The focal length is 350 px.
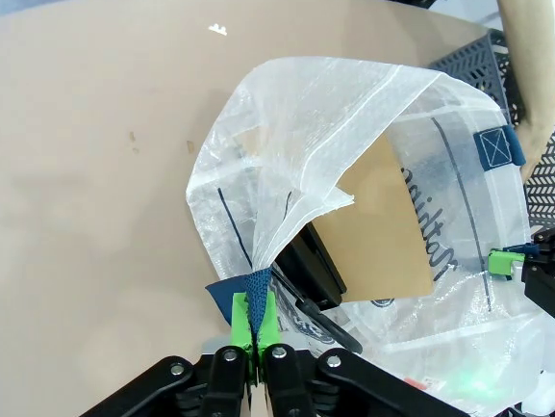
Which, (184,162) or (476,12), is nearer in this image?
(184,162)

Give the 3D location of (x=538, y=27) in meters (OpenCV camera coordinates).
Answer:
(0.307, -0.224, 0.289)

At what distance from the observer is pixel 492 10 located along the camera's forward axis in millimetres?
1086

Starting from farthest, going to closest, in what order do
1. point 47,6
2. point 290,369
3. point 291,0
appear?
point 291,0 > point 47,6 > point 290,369

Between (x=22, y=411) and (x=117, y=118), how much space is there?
33.8cm

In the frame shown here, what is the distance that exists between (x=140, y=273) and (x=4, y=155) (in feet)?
0.630

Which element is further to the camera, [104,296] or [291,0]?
[291,0]

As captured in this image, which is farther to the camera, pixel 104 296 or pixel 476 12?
pixel 476 12

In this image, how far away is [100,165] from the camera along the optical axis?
0.311 metres

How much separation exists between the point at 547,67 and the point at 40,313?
633 millimetres

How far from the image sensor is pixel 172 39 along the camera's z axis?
33.7cm

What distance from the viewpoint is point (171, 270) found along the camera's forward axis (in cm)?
33.4

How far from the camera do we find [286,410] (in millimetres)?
79

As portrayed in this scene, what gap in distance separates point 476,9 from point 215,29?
140.3 cm

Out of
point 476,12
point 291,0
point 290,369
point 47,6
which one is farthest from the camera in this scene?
point 476,12

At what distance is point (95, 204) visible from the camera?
1.013 feet

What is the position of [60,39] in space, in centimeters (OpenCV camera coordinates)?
(-23.2, -18.7, 29.2)

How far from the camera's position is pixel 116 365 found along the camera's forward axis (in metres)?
0.308

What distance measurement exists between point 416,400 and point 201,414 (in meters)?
0.060

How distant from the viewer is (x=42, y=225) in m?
0.288

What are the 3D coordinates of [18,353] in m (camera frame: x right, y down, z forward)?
(-0.272, 0.145, 0.268)

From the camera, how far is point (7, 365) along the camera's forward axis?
0.261 metres

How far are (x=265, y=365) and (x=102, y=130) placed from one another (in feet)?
0.983
